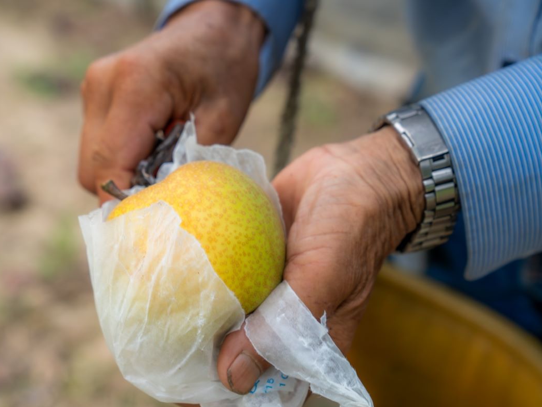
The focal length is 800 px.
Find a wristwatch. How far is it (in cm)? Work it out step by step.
Location: (431, 176)
Edge pixels: (413, 105), (440, 243)
Size in pixels = √((440 - 413)² + (243 - 105)²) = 141 px
Physical size ≈ 7.3 cm
Depth = focal length × physical size / size in pixels = 800 × 7.3 / 141 = 41.4 cm
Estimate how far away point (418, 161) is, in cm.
41.4
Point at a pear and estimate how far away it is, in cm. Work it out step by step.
Location: (223, 224)
Edge pixels: (168, 176), (280, 277)
Size in pixels = √((280 - 168)² + (277 - 176)²) = 151 px
Physical size ≈ 7.6 cm
Depth = focal length × physical size / size in pixels = 800 × 7.6 / 151 = 40.3 cm
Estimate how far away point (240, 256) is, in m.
0.399
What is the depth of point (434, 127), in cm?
41.8
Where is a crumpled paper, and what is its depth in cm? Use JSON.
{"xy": [206, 314], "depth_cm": 39.1}
